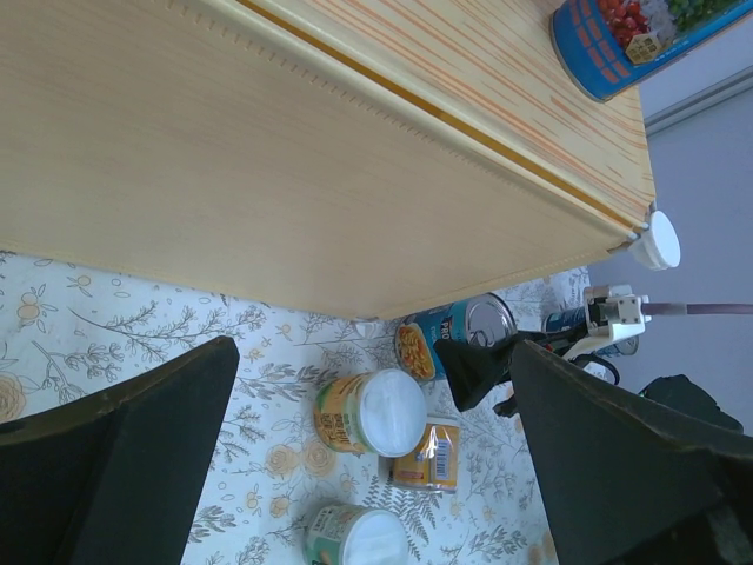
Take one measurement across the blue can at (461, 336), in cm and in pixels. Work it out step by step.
Real size ~ 13.6 cm
Edge pixels: (397, 355), (513, 322)
Apparent size = sqrt((513 - 397)**2 + (355 - 322)**2) = 121 px
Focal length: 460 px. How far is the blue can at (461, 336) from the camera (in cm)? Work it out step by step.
Distance from the camera = focal length * real size / apparent size = 460 * 13.6 / 121 = 51.7 cm
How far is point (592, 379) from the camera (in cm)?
10.3
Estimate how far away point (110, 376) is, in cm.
35.1
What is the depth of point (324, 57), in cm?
15.0
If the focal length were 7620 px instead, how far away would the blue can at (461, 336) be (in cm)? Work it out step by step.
Distance from the camera = focal length * real size / apparent size = 7620 * 13.6 / 121 = 856.5 cm
